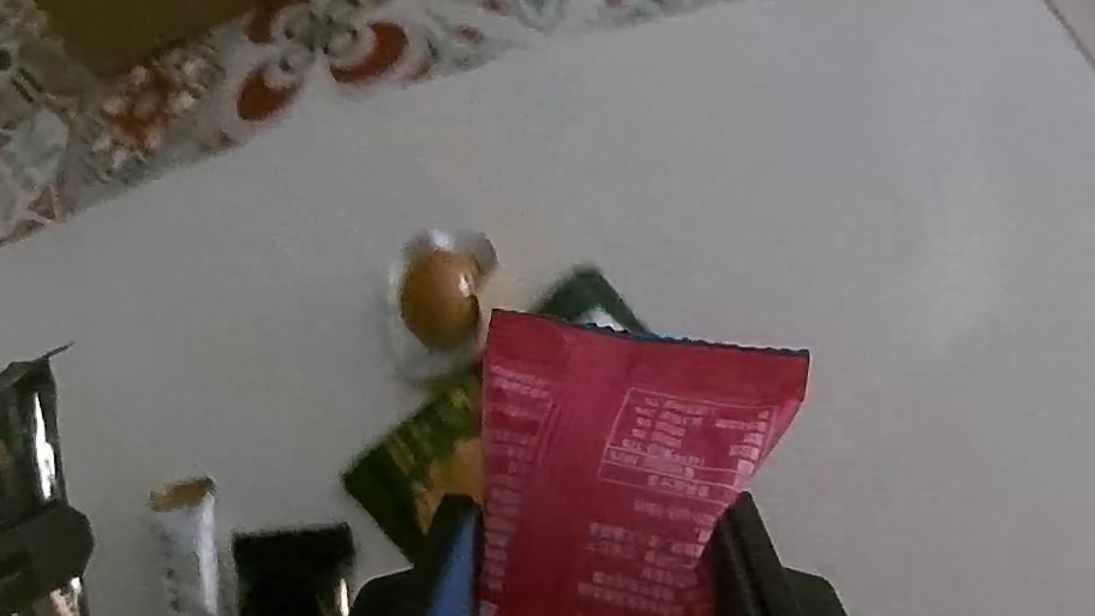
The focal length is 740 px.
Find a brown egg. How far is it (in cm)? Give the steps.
Location: (441, 281)
Edge pixels: (436, 349), (442, 250)
Apparent span = √((442 − 436)² + (349 − 250)²) = 99 px
Physical span ≈ 2.7 cm
Distance = focal length × physical span ÷ apparent span = 740 × 2.7 ÷ 99 = 20.2 cm
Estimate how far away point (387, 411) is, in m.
0.201
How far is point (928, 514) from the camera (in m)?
0.169
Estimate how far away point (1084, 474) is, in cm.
16.5
